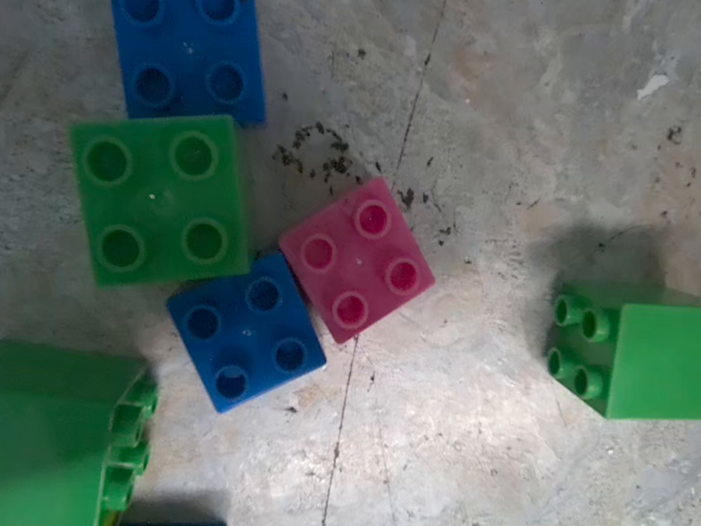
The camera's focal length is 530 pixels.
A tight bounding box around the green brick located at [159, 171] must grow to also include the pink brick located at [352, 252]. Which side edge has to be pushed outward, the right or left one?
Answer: right
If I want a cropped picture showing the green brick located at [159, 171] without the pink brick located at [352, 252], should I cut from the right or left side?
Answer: right
